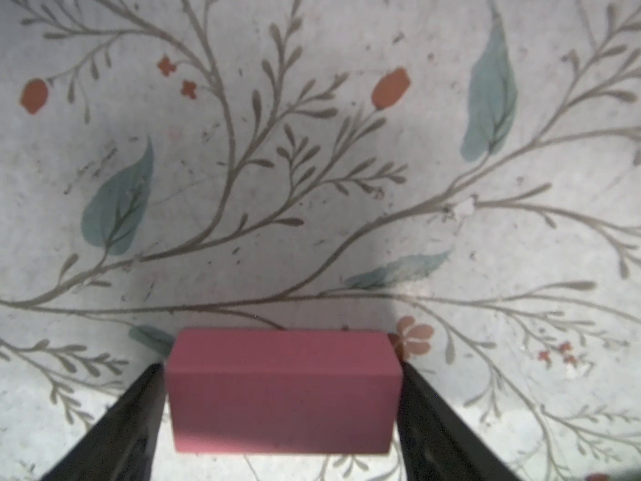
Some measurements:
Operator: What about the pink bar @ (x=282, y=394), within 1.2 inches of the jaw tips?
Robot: yes
